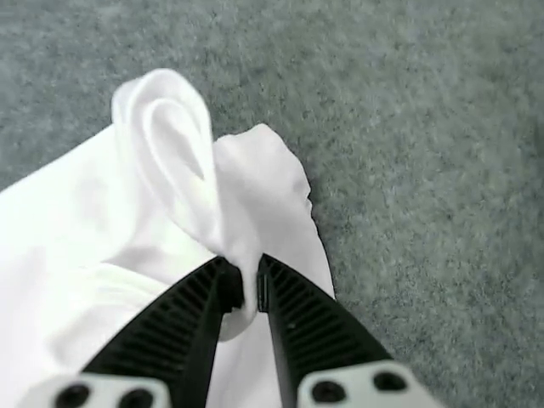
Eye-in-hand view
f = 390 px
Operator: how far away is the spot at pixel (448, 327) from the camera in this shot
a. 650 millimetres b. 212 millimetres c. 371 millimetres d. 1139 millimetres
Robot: b.
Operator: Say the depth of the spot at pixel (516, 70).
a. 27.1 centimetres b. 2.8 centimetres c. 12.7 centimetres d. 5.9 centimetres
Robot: a.
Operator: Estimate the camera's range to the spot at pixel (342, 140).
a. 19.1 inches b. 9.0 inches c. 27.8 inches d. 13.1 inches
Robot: b.
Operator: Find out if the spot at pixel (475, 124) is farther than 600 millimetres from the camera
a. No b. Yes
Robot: a.
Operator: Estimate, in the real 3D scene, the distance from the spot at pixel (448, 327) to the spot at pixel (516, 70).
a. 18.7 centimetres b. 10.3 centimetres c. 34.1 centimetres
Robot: a.
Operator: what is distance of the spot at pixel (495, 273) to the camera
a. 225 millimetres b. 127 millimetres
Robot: a.
